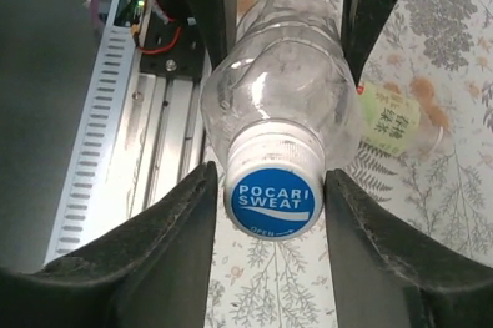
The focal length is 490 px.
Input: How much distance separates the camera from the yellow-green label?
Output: 50.6 centimetres
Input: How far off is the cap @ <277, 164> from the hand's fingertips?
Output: 1.4 centimetres
